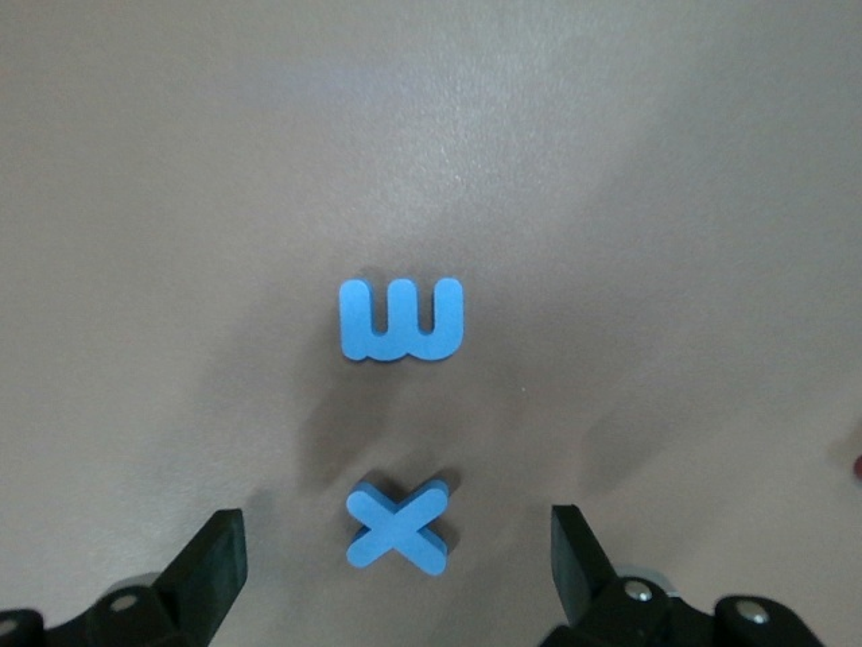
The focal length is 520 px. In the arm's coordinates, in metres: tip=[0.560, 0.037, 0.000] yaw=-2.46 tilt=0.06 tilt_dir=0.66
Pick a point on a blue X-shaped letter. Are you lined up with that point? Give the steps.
Blue X-shaped letter: at (398, 523)
Spot straight below the gripper: (399, 515)
Offset right in the image ≈ -0.001 m
Offset up in the image ≈ -0.001 m
Image right, in the arm's axes = (cos(yaw), sin(yaw)) = (cos(-2.46), sin(-2.46)) = (-0.777, -0.630)
Image up, in the arm's axes = (-sin(yaw), cos(yaw)) = (0.630, -0.777)
Move = offset right × image right + offset up × image up = -0.001 × (-0.777, -0.630) + (-0.001) × (0.630, -0.777) = (0.000, 0.001) m
Goal = tip + move = (0.560, 0.037) + (0.000, 0.001) = (0.560, 0.038) m
Length of the move = √(0.000² + 0.001²) = 0.001 m
Lined up (within 0.02 m)? 0.001 < 0.02, so yes
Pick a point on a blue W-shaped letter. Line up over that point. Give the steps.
Blue W-shaped letter: at (400, 320)
Spot straight below the gripper: (399, 515)
Offset right in the image ≈ 0.001 m
Offset up in the image ≈ 0.062 m
Image right, in the arm's axes = (cos(yaw), sin(yaw)) = (cos(-2.46), sin(-2.46)) = (-0.777, -0.630)
Image up, in the arm's axes = (-sin(yaw), cos(yaw)) = (0.630, -0.777)
Move = offset right × image right + offset up × image up = 0.001 × (-0.777, -0.630) + 0.062 × (0.630, -0.777) = (0.038, -0.049) m
Goal = tip + move = (0.560, 0.037) + (0.038, -0.049) = (0.598, -0.012) m
Length of the move = √(0.038² + (-0.049)²) = 0.062 m
Already lined up (within 0.02 m)? 0.062 ≥ 0.02, so no
